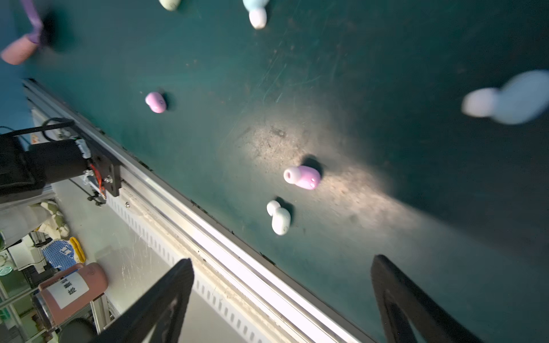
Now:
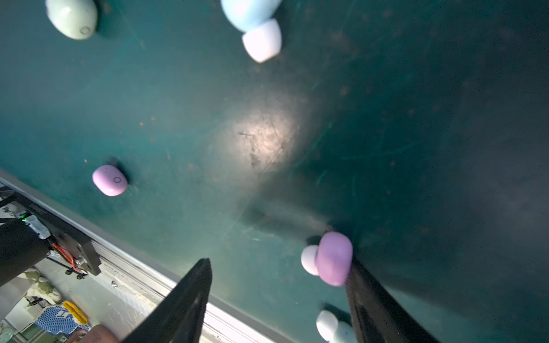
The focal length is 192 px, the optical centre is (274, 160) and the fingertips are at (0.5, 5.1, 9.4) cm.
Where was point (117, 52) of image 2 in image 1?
[185, 20]
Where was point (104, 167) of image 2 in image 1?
[154, 93]
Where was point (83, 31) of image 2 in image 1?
[172, 5]
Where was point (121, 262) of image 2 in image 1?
[139, 184]
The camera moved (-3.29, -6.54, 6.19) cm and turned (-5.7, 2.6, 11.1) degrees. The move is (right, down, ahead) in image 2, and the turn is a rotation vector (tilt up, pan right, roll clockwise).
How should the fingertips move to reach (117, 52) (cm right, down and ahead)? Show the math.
Same point in image 1: (185, 20)
Lens distortion: small, but non-square pixels can throw off triangulation
Estimated depth: about 9.6 cm
Right of the camera: about -7.8 cm
Down from the camera: about -5.0 cm
Offset = (right, down, depth) - fingertips = (-7.8, -5.0, 9.6) - (0.5, 5.1, 9.4) = (-8.3, -10.1, 0.2) cm
Is that point where the fingertips would close? no
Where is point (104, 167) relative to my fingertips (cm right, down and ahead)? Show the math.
Same point in image 1: (154, 93)
Lens distortion: small, but non-square pixels can throw off triangulation
Estimated depth: about 13.1 cm
Right of the camera = (x - centre x) * depth / focal length = (104 - 274) * 13.1 / 192 = -11.6 cm
Down from the camera = (y - centre y) * depth / focal length = (167 - 160) * 13.1 / 192 = 0.5 cm
Offset = (right, down, depth) - fingertips = (-11.6, 0.5, 13.1) - (0.5, 5.1, 9.4) = (-12.1, -4.6, 3.7) cm
Is that point where the fingertips would close? no
